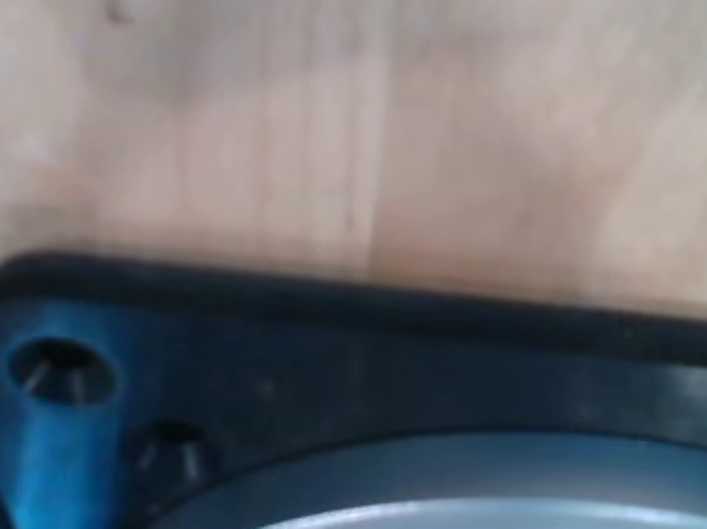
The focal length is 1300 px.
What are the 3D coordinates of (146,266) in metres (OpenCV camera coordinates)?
(-0.022, 0.000, 0.139)

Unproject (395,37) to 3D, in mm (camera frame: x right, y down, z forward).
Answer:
(4, -20, 114)

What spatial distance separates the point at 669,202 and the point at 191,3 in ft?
0.160

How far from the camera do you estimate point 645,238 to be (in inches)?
5.12

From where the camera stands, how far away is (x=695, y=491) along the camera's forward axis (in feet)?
0.439

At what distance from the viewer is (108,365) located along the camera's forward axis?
0.470ft

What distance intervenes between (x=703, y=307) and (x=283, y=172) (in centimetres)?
4.5

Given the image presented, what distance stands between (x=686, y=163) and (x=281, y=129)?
0.123ft

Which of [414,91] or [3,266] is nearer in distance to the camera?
[414,91]

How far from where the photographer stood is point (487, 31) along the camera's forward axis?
113mm

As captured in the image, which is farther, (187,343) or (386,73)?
(187,343)

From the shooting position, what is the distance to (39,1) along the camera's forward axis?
114 mm

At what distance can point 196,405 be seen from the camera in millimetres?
147

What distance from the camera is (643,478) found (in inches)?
5.26

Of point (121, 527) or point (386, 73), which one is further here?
point (121, 527)

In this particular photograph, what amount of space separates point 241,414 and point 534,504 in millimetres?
34

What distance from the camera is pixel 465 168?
0.125 m

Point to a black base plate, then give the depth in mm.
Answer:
(444, 363), 137 mm
